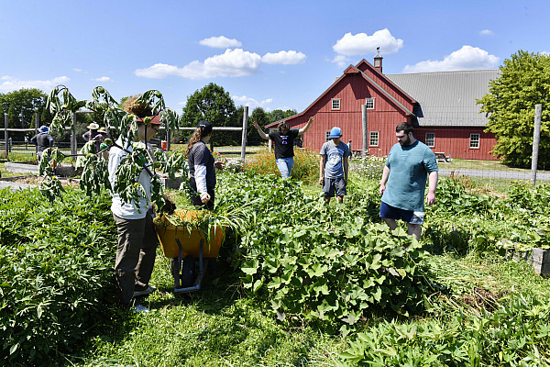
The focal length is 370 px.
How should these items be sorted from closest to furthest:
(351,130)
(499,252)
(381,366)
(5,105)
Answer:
(381,366) → (499,252) → (351,130) → (5,105)

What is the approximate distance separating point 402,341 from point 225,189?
3079 mm

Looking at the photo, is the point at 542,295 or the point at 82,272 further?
the point at 542,295

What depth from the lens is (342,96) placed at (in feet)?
93.5

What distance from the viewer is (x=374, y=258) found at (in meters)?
2.95

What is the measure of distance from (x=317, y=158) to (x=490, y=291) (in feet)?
27.0

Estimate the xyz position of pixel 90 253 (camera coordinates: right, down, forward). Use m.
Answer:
(-1.59, 0.60, 3.21)

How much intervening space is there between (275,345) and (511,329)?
5.13 feet

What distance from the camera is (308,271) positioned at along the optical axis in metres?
2.89

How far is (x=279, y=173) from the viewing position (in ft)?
31.0

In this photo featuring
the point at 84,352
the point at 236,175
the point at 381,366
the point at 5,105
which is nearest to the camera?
the point at 381,366

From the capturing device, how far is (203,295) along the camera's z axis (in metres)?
3.60

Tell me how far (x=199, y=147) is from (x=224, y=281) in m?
1.44

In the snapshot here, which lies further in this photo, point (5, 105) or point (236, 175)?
point (5, 105)

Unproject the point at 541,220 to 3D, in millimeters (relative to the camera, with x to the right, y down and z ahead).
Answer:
(3435, 479, 4809)

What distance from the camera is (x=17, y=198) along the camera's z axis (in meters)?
4.20

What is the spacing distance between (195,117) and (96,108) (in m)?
59.1

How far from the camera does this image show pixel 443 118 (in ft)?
92.0

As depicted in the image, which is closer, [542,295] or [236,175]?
[542,295]

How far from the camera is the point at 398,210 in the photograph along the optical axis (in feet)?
14.3

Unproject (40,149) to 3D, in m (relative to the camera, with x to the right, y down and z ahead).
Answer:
(-7.17, -1.05, 11.41)

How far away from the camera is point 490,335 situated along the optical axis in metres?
2.22

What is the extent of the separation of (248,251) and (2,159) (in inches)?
744
